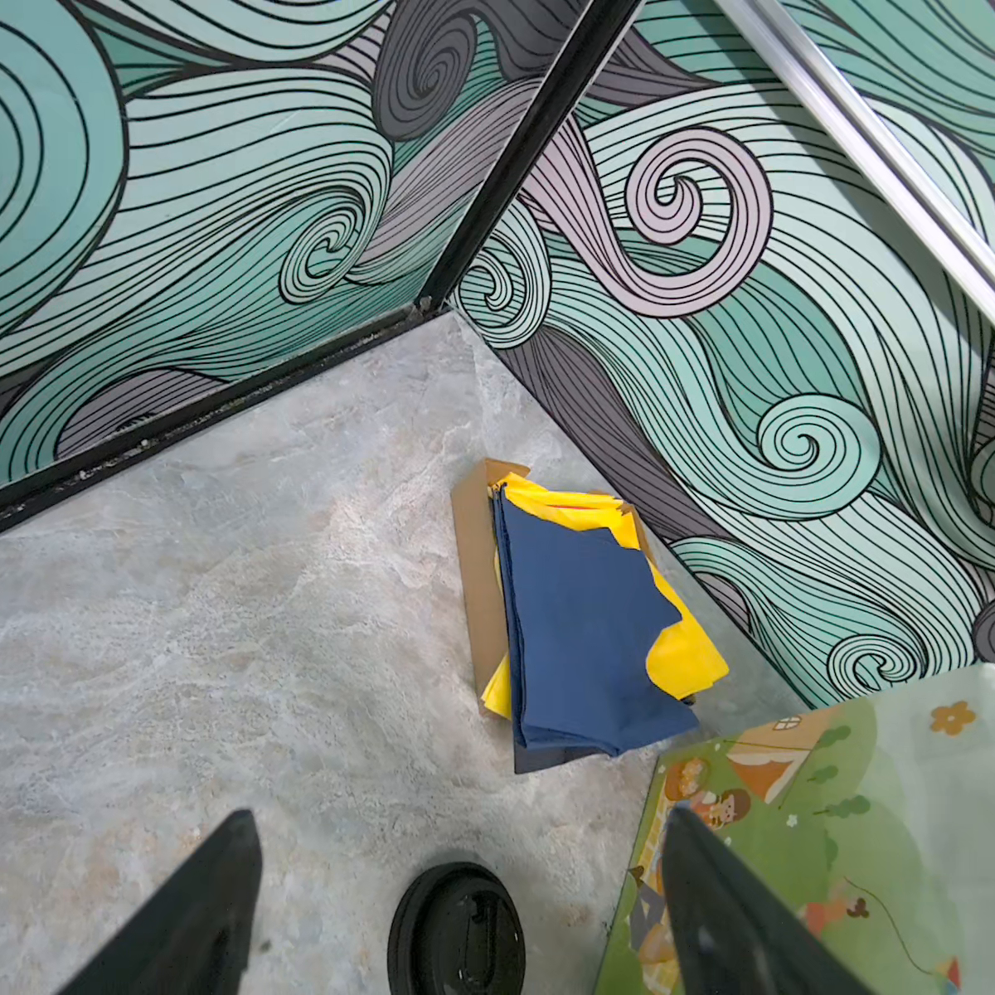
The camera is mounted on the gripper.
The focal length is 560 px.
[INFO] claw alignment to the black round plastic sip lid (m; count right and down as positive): [-0.002, 0.269]
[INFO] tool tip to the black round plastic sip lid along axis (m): 0.121
